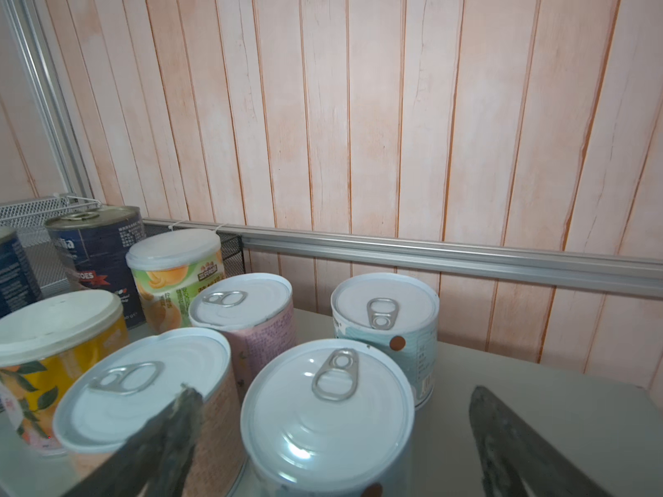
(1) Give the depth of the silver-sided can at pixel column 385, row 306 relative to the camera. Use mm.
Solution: 190 mm from the camera.
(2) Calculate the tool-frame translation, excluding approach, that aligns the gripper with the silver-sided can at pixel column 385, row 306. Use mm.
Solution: Go 37 mm right and 35 mm down.
